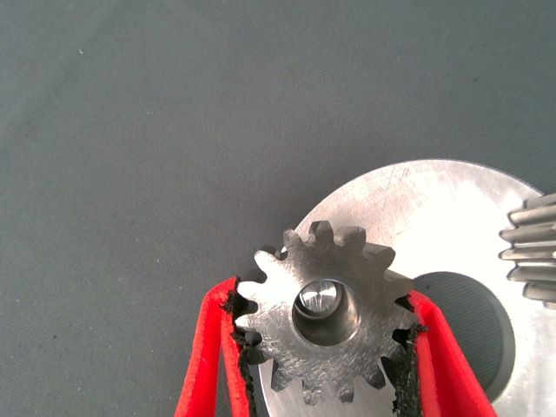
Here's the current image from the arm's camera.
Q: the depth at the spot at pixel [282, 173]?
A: Roughly 5.2 inches.
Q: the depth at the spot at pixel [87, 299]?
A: Roughly 4.8 inches.
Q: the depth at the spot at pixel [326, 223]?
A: Roughly 3.1 inches.
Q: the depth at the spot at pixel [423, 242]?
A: Roughly 4.9 inches.
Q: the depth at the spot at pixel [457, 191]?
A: Roughly 4.8 inches.
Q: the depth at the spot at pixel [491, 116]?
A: Roughly 5.4 inches.
